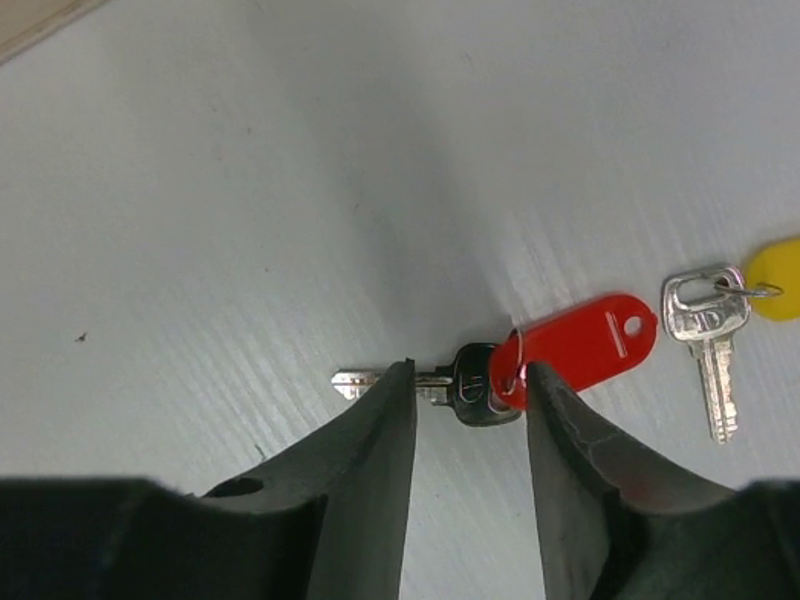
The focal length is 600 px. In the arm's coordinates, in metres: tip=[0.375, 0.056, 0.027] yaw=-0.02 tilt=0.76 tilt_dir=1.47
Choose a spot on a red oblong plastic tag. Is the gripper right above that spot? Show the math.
Red oblong plastic tag: pixel (592, 342)
Going straight down, the gripper lands at: (467, 359)
Gap right in the picture ≈ 0.034 m
Gap up in the picture ≈ 0.005 m
Picture right, in the arm's axes = (cos(yaw), sin(yaw)) = (cos(-0.02), sin(-0.02)) = (1.000, -0.020)
Picture up, in the arm's axes = (-sin(yaw), cos(yaw)) = (0.020, 1.000)
Move = gap right × picture right + gap up × picture up = 0.034 × (1.000, -0.020) + 0.005 × (0.020, 1.000) = (0.034, 0.004) m
New position = tip + move = (0.375, 0.056) + (0.034, 0.004) = (0.409, 0.060) m
Length of the move = √(0.034² + 0.004²) = 0.034 m
Lined up (within 0.02 m)? 0.034 ≥ 0.02, so no
